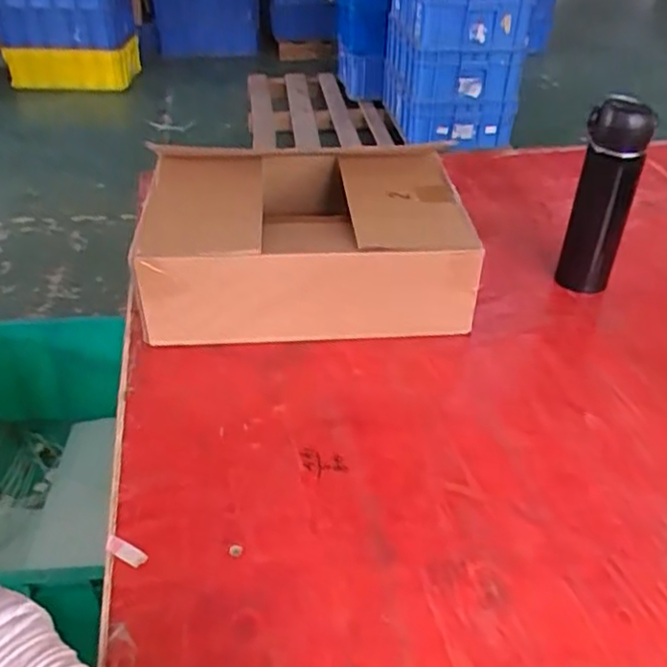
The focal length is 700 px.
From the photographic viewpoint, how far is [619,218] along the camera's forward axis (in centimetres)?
77.7

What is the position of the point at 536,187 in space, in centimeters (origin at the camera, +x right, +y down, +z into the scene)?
(29.8, -21.5, 102.4)

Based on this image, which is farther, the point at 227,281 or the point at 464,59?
the point at 464,59

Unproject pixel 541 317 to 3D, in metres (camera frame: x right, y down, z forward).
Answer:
(0.231, -0.018, 0.772)

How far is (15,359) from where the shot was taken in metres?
1.216

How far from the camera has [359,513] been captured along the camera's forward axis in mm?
556

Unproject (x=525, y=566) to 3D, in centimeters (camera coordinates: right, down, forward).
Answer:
(14.3, 17.4, 52.0)

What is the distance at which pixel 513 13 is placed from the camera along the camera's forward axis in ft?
7.162

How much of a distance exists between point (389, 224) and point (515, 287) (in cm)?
17.0

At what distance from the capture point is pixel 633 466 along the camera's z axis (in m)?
0.604

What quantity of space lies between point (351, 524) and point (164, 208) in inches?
15.11

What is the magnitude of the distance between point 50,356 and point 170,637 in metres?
0.829

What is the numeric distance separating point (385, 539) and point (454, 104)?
2261 millimetres

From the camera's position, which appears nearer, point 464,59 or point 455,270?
point 455,270

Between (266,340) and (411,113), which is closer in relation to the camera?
(266,340)

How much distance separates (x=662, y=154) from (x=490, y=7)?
1.327 meters

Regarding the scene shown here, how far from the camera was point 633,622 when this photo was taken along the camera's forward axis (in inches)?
19.10

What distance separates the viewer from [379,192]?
784 millimetres

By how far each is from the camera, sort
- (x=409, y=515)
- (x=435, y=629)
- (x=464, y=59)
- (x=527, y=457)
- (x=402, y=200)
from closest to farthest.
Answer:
1. (x=435, y=629)
2. (x=409, y=515)
3. (x=527, y=457)
4. (x=402, y=200)
5. (x=464, y=59)

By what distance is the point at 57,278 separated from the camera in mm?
2102

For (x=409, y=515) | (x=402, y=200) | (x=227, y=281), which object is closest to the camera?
(x=409, y=515)

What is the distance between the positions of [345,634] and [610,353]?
1.366 ft

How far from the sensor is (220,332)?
0.719m
